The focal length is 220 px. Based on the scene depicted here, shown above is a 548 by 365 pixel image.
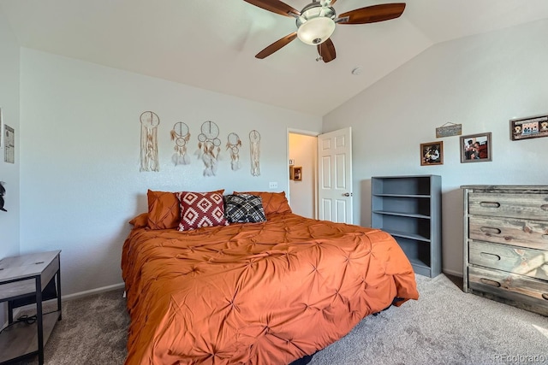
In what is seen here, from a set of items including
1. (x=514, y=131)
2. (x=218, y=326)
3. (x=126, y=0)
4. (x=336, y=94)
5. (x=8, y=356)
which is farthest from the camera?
(x=336, y=94)

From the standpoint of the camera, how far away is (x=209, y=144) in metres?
3.00

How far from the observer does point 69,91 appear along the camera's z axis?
224cm

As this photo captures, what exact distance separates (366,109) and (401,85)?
21.9 inches

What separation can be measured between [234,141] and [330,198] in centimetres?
191

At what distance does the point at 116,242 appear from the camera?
8.02 ft

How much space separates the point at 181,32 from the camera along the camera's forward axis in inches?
85.0

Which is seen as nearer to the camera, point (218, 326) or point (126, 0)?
point (218, 326)

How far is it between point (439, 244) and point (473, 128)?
142 centimetres

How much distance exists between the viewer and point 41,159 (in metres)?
2.12

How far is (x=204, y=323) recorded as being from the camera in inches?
36.9

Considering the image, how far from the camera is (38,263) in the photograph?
1.56 m

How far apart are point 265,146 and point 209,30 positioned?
1706 mm

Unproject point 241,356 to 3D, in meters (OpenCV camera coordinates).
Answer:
(-0.14, 0.78, 1.01)

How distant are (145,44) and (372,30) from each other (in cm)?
239

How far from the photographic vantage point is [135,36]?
2119mm

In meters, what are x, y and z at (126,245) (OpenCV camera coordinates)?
(-1.47, 0.63, 2.22)

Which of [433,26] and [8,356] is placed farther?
[433,26]

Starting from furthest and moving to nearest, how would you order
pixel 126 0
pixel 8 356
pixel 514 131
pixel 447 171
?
pixel 447 171
pixel 514 131
pixel 126 0
pixel 8 356

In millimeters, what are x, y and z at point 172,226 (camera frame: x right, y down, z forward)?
(-1011, 435, 2234)

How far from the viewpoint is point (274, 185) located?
143 inches

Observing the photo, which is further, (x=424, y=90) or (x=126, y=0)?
(x=424, y=90)

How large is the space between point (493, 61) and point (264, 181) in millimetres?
3058
